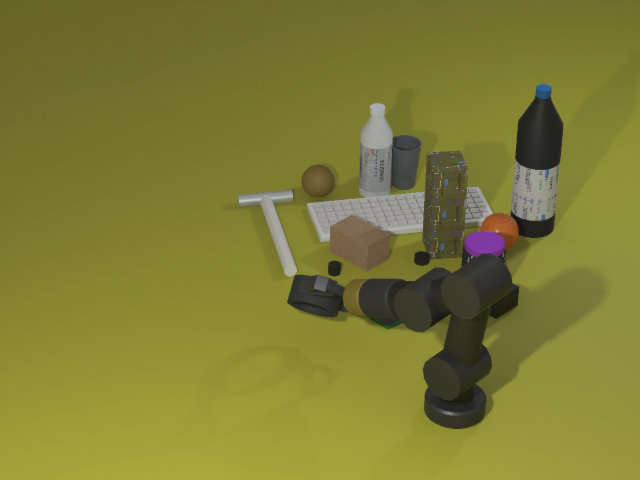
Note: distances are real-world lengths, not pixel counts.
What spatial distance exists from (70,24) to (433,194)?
50.61 inches

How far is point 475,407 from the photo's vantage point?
3404mm

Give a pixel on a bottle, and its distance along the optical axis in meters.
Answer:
(537,166), 3.845 meters

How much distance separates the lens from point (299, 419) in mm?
3425

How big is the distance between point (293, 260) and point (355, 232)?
0.430 ft

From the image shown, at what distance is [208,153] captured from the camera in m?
4.191

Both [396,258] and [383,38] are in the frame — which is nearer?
[396,258]

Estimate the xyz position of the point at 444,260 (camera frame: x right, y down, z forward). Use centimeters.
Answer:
(24.1, 4.0, 385.7)

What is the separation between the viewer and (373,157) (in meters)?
3.995

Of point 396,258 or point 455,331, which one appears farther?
point 396,258

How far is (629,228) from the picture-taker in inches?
156.22

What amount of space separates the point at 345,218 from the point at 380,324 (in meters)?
0.291

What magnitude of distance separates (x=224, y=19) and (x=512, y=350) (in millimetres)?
1452

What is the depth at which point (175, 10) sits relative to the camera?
476.5cm

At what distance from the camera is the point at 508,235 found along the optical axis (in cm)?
385.2

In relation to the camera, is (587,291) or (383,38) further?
(383,38)

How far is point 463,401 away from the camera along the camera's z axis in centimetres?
340.4

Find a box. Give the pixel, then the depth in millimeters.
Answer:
(445, 204), 3796 millimeters

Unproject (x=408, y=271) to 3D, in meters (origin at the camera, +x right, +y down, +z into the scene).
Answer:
(0.169, 0.060, 3.822)
